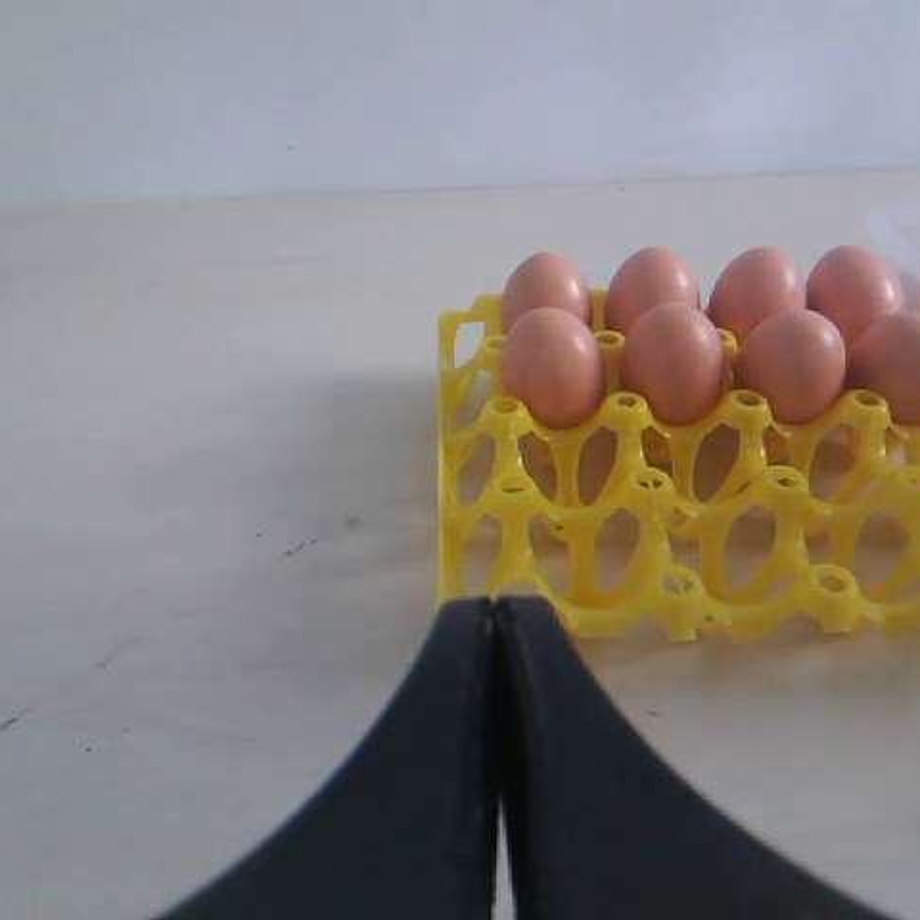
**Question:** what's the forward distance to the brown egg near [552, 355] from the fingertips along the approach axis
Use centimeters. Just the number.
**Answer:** 24.3

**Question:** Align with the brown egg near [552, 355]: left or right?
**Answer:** right

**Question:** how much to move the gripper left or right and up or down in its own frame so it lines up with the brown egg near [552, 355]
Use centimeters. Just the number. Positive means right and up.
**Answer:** [2.5, -3.2]

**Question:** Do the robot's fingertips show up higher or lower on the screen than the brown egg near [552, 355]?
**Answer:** lower

